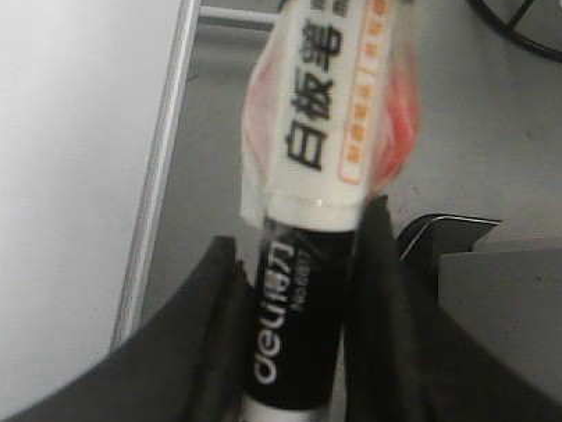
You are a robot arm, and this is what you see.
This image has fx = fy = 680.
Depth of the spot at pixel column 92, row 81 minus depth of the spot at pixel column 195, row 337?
~0.29 m.
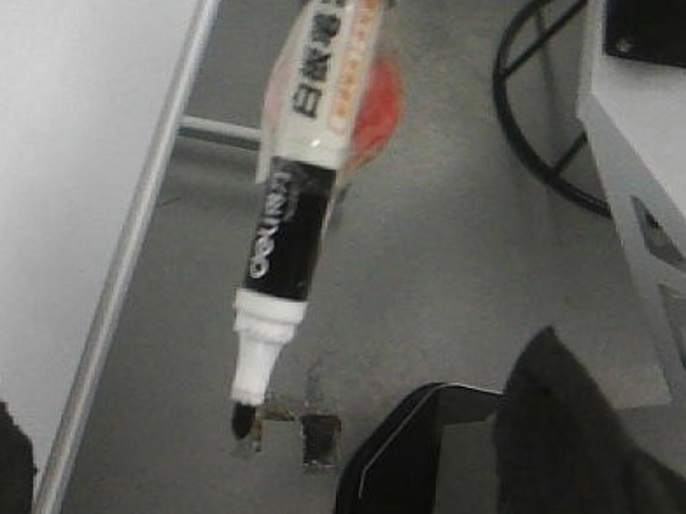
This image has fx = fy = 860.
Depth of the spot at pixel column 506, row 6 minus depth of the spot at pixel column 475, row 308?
~0.25 m.
